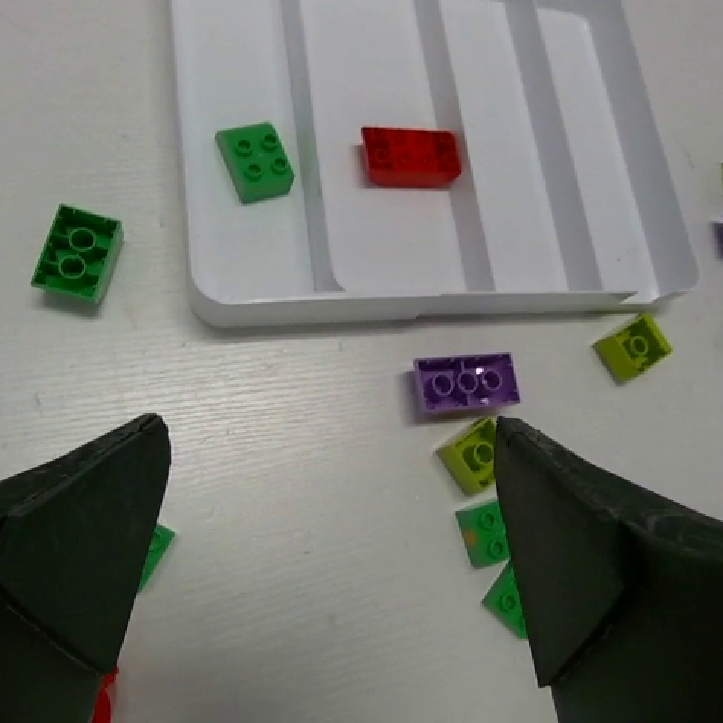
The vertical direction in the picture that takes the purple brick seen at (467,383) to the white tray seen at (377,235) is up.
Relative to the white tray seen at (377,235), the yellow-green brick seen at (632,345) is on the right in the image.
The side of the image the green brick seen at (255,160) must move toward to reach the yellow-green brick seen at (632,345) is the right.
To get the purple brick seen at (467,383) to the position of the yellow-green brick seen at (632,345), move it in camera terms 12 cm to the right, 2 cm up and 4 cm forward.
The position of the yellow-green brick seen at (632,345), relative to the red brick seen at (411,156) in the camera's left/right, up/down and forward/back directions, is 15 cm to the right, 12 cm down and 2 cm forward.
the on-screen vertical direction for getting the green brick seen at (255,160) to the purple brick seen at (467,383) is down
